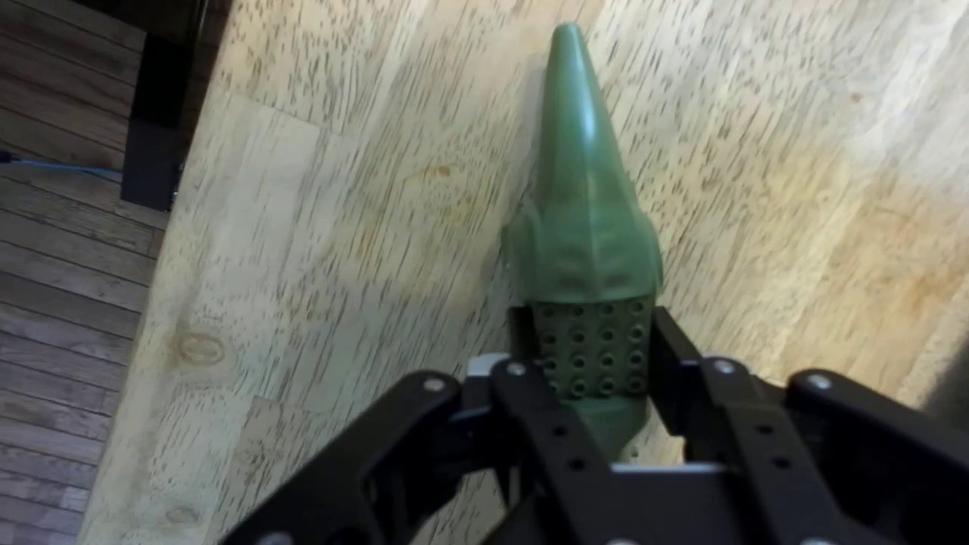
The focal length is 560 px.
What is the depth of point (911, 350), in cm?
24.0
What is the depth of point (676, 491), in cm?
9.1
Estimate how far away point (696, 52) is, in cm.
19.4
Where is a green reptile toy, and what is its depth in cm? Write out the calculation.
Location: (580, 244)
Opposite edges: (511, 270), (649, 220)
Size in pixels = sqrt((649 - 511)^2 + (270 - 220)^2) = 147 px
Real size ≈ 4.1 cm
Depth = focal length * real size / size in pixels = 560 * 4.1 / 147 = 15.6 cm
